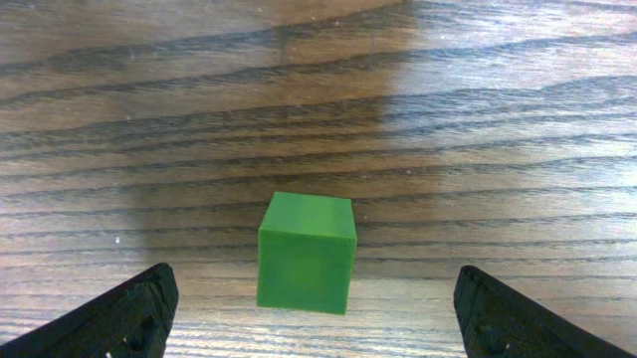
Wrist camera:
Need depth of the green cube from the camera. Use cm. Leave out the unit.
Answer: 8.6
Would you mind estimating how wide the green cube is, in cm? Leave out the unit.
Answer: 2.6
